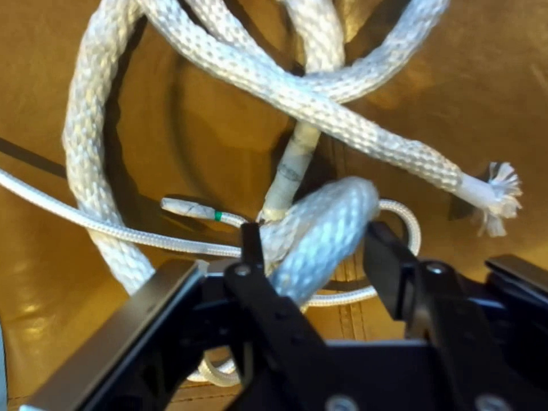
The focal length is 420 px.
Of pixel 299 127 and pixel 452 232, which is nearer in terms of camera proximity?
pixel 299 127

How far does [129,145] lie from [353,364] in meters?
0.164

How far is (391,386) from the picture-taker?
0.083 metres

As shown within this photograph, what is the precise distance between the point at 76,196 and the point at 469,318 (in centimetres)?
18.4

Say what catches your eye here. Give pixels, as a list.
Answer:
- thinner white cord [164, 242]

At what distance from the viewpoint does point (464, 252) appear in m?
0.231

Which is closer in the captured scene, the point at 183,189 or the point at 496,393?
the point at 496,393

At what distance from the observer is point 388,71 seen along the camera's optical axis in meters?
0.180

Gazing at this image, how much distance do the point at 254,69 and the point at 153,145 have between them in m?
0.069

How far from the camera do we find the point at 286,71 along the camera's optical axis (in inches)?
7.74

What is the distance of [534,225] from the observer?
0.224m

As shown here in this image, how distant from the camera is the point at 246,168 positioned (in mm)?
215

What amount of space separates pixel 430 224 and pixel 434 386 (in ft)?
0.503

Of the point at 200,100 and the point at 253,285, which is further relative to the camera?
the point at 200,100

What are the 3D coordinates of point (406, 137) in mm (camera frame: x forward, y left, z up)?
(208, -64, 33)

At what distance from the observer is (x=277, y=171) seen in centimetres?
21.3

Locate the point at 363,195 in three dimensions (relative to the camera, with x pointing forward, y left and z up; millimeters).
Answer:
(181, -37, 4)

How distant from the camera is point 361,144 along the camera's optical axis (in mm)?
187
